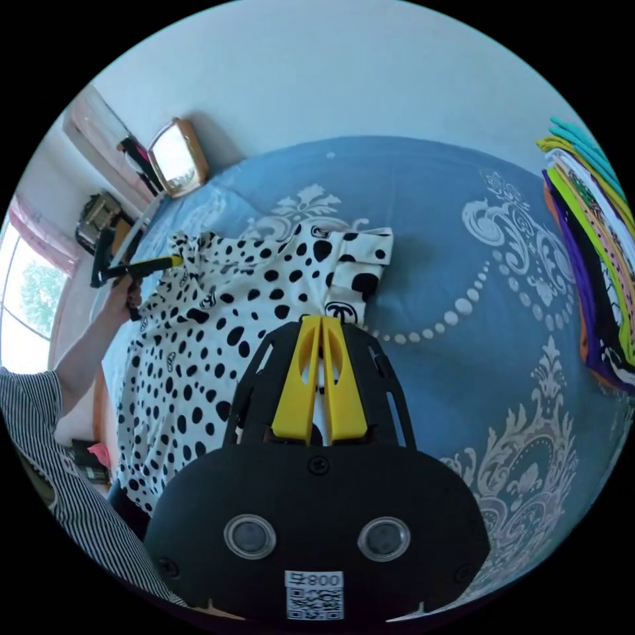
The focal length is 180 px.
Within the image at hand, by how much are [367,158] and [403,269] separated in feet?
1.231

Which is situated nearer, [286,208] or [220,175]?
[286,208]

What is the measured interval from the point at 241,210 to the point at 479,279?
0.571 metres

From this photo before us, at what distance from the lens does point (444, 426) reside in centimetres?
16.4

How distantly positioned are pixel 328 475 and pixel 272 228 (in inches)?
16.47

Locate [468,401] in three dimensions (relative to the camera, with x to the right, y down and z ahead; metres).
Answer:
(0.174, 0.092, 0.164)

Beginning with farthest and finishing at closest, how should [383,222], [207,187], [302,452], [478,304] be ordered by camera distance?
[207,187], [383,222], [478,304], [302,452]

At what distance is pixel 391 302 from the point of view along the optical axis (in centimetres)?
23.7

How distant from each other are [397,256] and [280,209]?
29.6cm

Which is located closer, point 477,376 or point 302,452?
point 302,452

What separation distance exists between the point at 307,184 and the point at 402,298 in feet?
1.246

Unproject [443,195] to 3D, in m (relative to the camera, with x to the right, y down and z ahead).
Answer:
(0.246, -0.254, 0.269)

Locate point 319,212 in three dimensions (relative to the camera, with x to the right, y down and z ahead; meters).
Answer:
(-0.001, -0.222, 0.337)

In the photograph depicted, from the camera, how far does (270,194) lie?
16.59 inches

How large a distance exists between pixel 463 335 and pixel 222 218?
0.639m

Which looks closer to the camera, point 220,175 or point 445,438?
point 445,438

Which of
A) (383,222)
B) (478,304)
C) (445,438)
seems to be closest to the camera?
(445,438)

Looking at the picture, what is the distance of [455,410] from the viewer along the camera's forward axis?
0.545 feet

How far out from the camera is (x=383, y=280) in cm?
25.0

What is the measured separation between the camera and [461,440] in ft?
0.493

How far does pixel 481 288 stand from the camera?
20.2 centimetres

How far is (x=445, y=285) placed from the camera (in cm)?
22.1

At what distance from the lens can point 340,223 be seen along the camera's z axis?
0.311 metres
